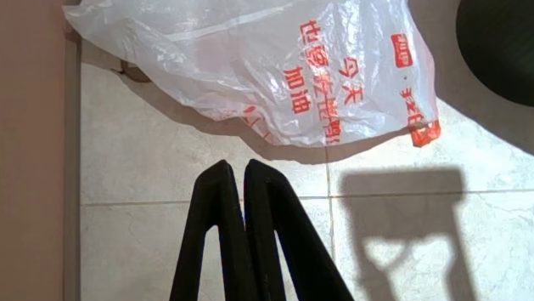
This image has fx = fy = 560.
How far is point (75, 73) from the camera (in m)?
0.68
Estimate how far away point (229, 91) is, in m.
0.60
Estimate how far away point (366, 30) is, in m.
0.57
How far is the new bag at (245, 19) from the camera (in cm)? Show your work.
Actual span ≈ 37.7 cm
Edges: (66, 19), (410, 19)
Span in pixels = 410 − 66 = 344 px
Depth = focal length × actual span / span in pixels = 560 × 37.7 / 344 = 61.4 cm
